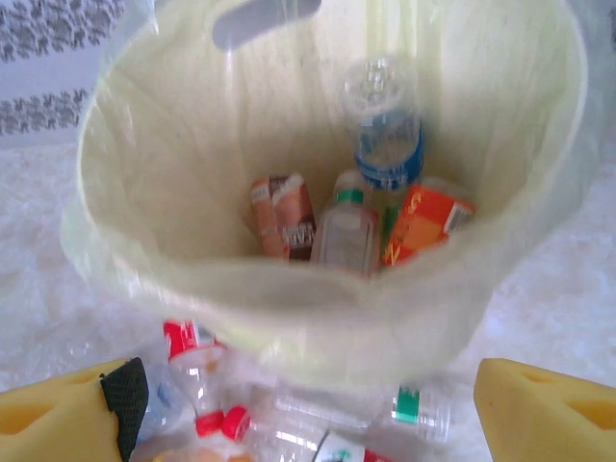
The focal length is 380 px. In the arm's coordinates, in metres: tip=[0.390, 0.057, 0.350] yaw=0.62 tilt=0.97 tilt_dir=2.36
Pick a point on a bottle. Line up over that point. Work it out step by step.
Bottle: pixel (347, 240)
Going straight down, the gripper lands at: (388, 423)
Gap right in the image ≈ -0.015 m
Gap up in the image ≈ 0.149 m
Image right, in the arm's axes = (cos(yaw), sin(yaw)) = (cos(0.62), sin(0.62)) = (0.814, 0.581)
Image up, in the arm's axes = (-sin(yaw), cos(yaw)) = (-0.581, 0.814)
Move = gap right × image right + gap up × image up = -0.015 × (0.814, 0.581) + 0.149 × (-0.581, 0.814) = (-0.099, 0.113) m
New position = tip + move = (0.390, 0.057) + (-0.099, 0.113) = (0.291, 0.170) m
Distance to move = √((-0.099)² + 0.113²) = 0.150 m
Lined up already (within 0.02 m)? 0.150 ≥ 0.02, so no
